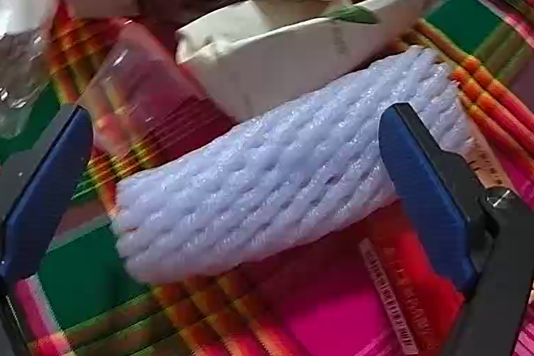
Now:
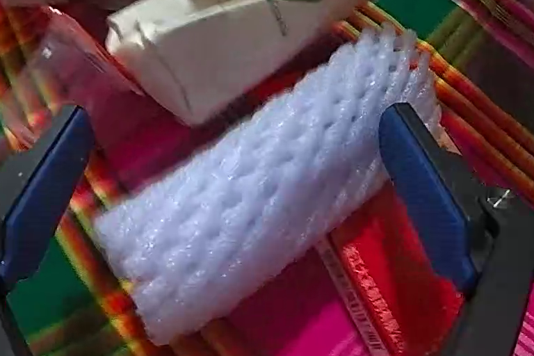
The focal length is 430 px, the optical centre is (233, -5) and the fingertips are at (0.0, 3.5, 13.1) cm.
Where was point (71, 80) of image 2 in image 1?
[138, 86]
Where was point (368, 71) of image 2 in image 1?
[396, 80]
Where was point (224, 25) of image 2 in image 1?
[289, 41]
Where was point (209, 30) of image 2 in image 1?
[275, 45]
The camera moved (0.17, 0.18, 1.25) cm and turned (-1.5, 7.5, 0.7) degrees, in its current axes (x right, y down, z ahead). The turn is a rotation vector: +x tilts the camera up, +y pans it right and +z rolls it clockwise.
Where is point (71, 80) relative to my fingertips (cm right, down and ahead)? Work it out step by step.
In image 1: (138, 86)
Lens distortion: too large to triangulate
Depth ≈ 16.1 cm
Right of the camera ≈ -6.5 cm
Down from the camera ≈ 3.4 cm
Offset = (right, down, depth) - fingertips = (-6.5, 3.4, 16.1) - (0.0, 3.5, 13.1) = (-6.5, -0.1, 3.0) cm
Would the fingertips close on that exact spot? no
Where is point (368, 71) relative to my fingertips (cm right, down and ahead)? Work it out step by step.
In image 1: (396, 80)
Lens distortion: too large to triangulate
Depth ≈ 13.2 cm
Right of the camera ≈ 4.3 cm
Down from the camera ≈ 2.4 cm
Offset = (right, down, depth) - fingertips = (4.3, 2.4, 13.2) - (0.0, 3.5, 13.1) = (4.3, -1.1, 0.1) cm
Would the fingertips close on that exact spot? maybe
